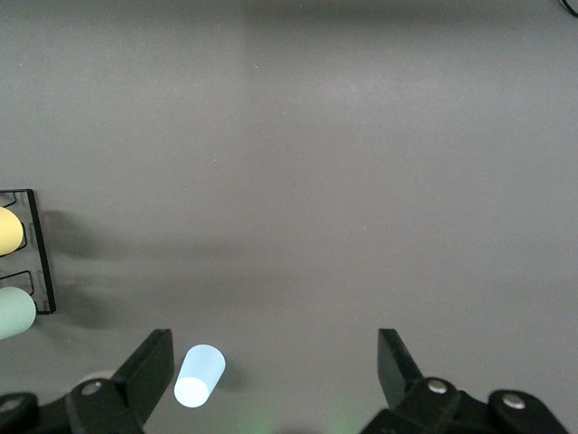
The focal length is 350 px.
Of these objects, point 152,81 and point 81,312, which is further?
point 81,312

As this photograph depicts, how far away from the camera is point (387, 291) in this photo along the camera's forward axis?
0.611 meters

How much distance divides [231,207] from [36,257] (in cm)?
36.7

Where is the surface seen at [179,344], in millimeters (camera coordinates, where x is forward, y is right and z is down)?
(647, -209, 234)

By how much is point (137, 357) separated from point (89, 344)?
0.648 m

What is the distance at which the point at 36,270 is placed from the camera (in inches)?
24.56

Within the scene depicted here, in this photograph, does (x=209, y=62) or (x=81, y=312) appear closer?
(x=209, y=62)

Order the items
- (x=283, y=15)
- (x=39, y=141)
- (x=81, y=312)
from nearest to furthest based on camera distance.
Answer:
1. (x=283, y=15)
2. (x=39, y=141)
3. (x=81, y=312)

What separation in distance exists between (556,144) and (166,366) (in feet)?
2.120

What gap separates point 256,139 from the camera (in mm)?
562

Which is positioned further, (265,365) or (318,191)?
(265,365)

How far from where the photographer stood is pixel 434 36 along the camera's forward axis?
0.521m

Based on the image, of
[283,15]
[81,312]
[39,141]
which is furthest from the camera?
[81,312]

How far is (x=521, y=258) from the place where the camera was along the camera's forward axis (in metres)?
0.590

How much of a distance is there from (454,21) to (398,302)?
1.495 ft

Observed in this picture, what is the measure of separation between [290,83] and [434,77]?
0.729 feet

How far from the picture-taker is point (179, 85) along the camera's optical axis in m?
0.548

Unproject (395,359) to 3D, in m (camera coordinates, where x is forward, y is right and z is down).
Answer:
(0.122, 0.036, 0.049)

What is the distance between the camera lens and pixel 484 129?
1.794 feet

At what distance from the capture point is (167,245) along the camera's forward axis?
23.86 inches

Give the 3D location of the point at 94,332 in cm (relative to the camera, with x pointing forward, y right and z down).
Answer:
(64.8, -36.8, 21.3)

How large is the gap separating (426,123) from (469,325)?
1.190 feet

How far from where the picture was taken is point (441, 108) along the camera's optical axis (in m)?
0.543
